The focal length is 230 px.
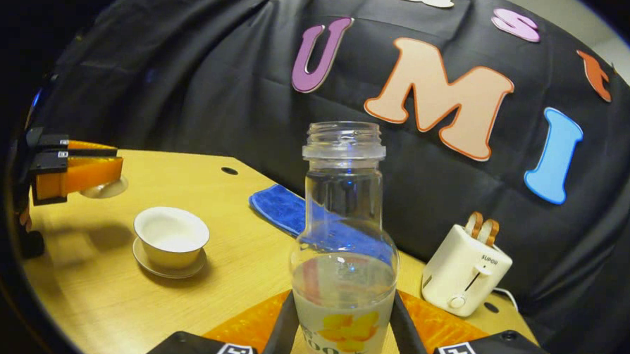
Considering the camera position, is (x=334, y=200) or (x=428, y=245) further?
(x=428, y=245)

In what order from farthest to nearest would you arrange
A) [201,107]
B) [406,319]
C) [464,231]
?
[201,107]
[464,231]
[406,319]

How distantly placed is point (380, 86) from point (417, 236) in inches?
19.48

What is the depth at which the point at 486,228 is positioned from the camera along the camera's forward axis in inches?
14.29

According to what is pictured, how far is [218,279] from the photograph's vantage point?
24.0 cm

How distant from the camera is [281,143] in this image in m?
0.756

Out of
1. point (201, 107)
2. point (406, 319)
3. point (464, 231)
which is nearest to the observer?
point (406, 319)

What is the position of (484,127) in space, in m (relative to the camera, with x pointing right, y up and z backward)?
(0.424, 0.158, -0.438)

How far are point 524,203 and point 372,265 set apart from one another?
0.585 m

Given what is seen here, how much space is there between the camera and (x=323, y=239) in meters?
0.101

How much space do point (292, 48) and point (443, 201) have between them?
2.684ft

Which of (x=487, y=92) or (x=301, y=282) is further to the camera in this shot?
(x=487, y=92)

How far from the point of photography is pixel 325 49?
24.49 inches

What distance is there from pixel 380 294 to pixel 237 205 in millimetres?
461

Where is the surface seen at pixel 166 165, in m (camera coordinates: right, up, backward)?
(-0.456, 0.053, -0.570)

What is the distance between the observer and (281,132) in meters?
0.755

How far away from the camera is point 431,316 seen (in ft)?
0.277

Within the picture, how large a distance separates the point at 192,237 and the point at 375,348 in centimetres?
23.6

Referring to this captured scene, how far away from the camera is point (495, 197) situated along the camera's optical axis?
0.429 metres

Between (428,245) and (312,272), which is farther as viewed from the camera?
(428,245)

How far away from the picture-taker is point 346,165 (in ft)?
0.317

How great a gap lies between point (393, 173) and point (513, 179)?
0.335 metres

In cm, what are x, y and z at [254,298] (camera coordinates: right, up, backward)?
(-8.1, -16.7, -23.3)
